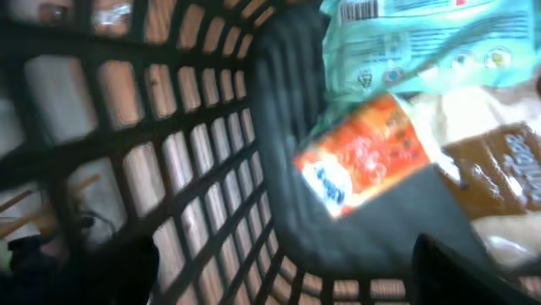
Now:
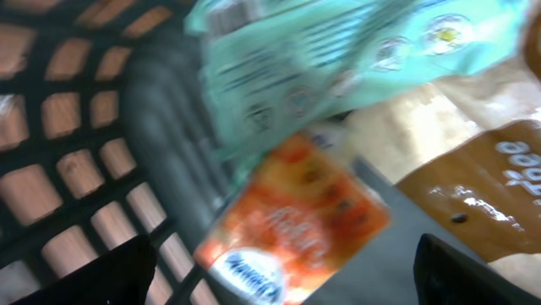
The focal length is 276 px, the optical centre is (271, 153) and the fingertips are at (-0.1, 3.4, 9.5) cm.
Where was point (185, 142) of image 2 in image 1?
[282, 89]
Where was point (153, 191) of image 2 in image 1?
[251, 116]
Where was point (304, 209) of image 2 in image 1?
[378, 142]
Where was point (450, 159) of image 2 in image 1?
[472, 141]
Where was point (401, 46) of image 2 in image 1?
[469, 57]
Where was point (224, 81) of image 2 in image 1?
[348, 49]
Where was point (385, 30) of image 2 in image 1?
[463, 45]
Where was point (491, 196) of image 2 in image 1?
[490, 171]
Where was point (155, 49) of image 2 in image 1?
[290, 14]
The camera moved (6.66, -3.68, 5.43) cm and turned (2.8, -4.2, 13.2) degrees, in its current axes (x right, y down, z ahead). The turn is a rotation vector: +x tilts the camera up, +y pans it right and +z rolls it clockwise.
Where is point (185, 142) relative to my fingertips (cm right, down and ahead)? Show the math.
Same point in image 1: (282, 89)
Lens distortion: small
With the camera's turn undone = (282, 89) rotated by (-2.8, 4.2, -13.2) degrees = (289, 100)
Shift in x = 289 - 185 = 104 px
Pixels from centre = 289 - 271 = 18 px
Depth = (focal length × move right - pixels from centre × move ahead) / shift = (276 × 6.66 - 18 × 5.43) / 104 = (1838.16 - 97.74) / 104 = 1740.42 / 104 = 16.7 cm
Right of the camera = (x - centre x) × depth / focal length = (185 - 271) × 16.7 / 276 = -5.2 cm
Down from the camera = (y - centre y) × depth / focal length = (142 - 153) × 16.7 / 276 = -0.7 cm
Offset = (right, down, depth) - fingertips = (-5.2, -0.7, 16.7) - (-0.1, 3.4, 9.5) = (-5.1, -4.1, 7.2) cm
Between the fingers? no
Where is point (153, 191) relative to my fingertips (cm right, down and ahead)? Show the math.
Same point in image 1: (251, 116)
Lens distortion: small
With the camera's turn undone = (251, 116) rotated by (-2.8, 4.2, -13.2) degrees = (265, 133)
Shift in x = 265 - 153 = 112 px
Pixels from centre = 265 - 271 = -6 px
Depth = (focal length × move right - pixels from centre × move ahead) / shift = (276 × 6.66 - (-6) × 5.43) / 112 = (1838.16 - (-32.58)) / 112 = 1870.74 / 112 = 16.7 cm
Right of the camera = (x - centre x) × depth / focal length = (153 - 271) × 16.7 / 276 = -7.1 cm
Down from the camera = (y - centre y) × depth / focal length = (191 - 153) × 16.7 / 276 = 2.3 cm
Offset = (right, down, depth) - fingertips = (-7.1, 2.3, 16.7) - (-0.1, 3.4, 9.5) = (-7.0, -1.1, 7.2) cm
Between the fingers? no
